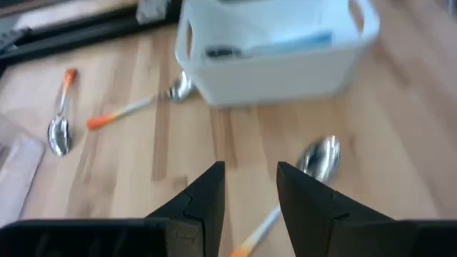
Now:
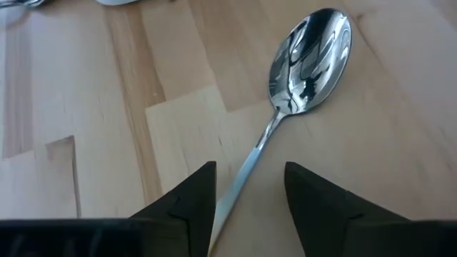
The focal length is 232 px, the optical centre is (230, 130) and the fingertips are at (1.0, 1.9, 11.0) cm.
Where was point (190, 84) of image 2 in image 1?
[252, 159]
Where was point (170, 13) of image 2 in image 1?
[246, 118]
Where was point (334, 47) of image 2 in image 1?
[326, 160]
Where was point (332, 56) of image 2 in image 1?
[325, 164]
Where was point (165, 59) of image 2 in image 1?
[240, 143]
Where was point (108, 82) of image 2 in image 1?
[207, 150]
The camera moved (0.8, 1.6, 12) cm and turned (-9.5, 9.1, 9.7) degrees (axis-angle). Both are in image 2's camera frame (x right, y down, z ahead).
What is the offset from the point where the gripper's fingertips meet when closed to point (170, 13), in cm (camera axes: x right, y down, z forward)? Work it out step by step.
Match in image 1: (246, 118)
Lens distortion: small
Without the rotation = (246, 118) rotated by (9.5, -9.1, -9.7) degrees = (203, 79)
Disparity in y = 79 − 13 = 66 px
Pixels from centre = 79 − 130 = -51 px
Depth = (focal length × move down − pixels from centre × move ahead) / disparity = (232 × 1.6 − (-51) × 12) / 66 = (371.2 − (-612)) / 66 = 983.2 / 66 = 14.9 cm
Right of the camera = (x − centre x) × depth / focal length = (170 − 230) × 14.9 / 232 = -3.9 cm
Down from the camera = (y − centre y) × depth / focal length = (13 − 130) × 14.9 / 232 = -7.5 cm
Offset = (right, down, depth) − fingertips = (-3.9, -7.5, 14.9) − (1.0, 1.9, 11.0) = (-4.9, -9.4, 3.9) cm
Between the fingers? no
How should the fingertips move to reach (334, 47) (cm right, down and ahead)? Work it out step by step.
Match in image 1: (326, 160)
Lens distortion: small
Without the rotation = (326, 160) rotated by (9.5, -9.1, -9.7) degrees = (285, 108)
Disparity in y = 108 − 47 = 61 px
Pixels from centre = 108 − 130 = -22 px
Depth = (focal length × move down − pixels from centre × move ahead) / disparity = (232 × 1.6 − (-22) × 12) / 61 = (371.2 − (-264)) / 61 = 635.2 / 61 = 10.4 cm
Right of the camera = (x − centre x) × depth / focal length = (334 − 230) × 10.4 / 232 = 4.7 cm
Down from the camera = (y − centre y) × depth / focal length = (47 − 130) × 10.4 / 232 = -3.7 cm
Offset = (right, down, depth) − fingertips = (4.7, -3.7, 10.4) − (1.0, 1.9, 11.0) = (3.7, -5.6, -0.6) cm
Between the fingers? no
